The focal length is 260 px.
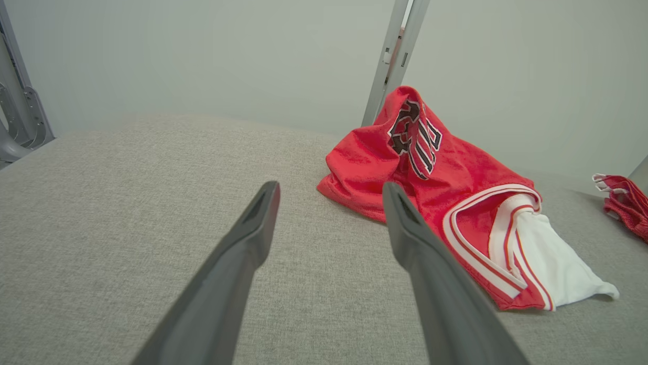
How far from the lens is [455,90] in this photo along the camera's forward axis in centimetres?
71.6

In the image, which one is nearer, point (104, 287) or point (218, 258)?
point (218, 258)

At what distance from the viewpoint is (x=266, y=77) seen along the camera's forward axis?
687 mm

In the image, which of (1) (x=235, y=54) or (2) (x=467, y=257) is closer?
(2) (x=467, y=257)

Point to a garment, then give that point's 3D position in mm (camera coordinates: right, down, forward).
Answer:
(449, 195), at (142, 14, 290)

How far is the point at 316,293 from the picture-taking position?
0.20m

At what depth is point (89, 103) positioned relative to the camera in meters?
0.71

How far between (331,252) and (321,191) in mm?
84

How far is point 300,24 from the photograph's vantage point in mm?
617

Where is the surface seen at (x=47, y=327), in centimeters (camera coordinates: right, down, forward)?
(-17.6, 9.3, 15.3)

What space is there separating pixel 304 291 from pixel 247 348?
5.5cm

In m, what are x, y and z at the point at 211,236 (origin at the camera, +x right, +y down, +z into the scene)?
(-0.100, 0.048, 0.228)

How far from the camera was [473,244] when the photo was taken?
0.27 meters

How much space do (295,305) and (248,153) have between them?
0.722 feet

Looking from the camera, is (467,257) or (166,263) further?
(467,257)

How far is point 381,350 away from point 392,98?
24.0 centimetres

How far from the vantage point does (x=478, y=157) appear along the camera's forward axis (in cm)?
31.9

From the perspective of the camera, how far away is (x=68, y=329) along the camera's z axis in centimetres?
15.5
